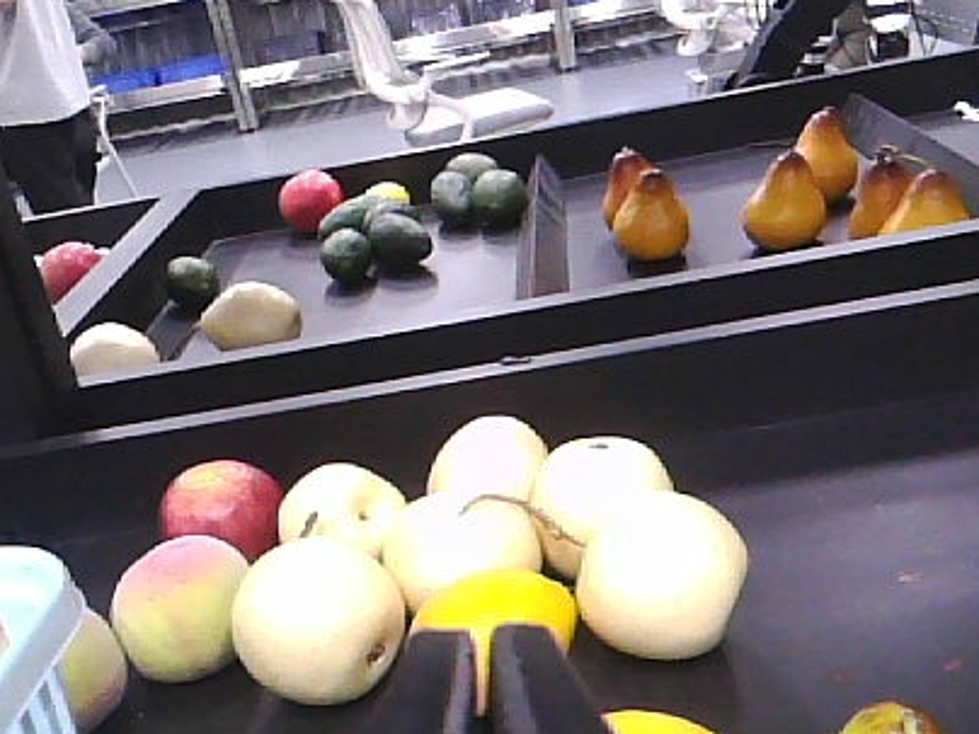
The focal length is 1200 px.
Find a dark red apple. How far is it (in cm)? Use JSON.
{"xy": [313, 192], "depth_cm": 149.4}
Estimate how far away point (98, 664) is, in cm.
61.3
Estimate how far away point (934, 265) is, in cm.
87.8
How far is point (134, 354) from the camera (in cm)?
101.9
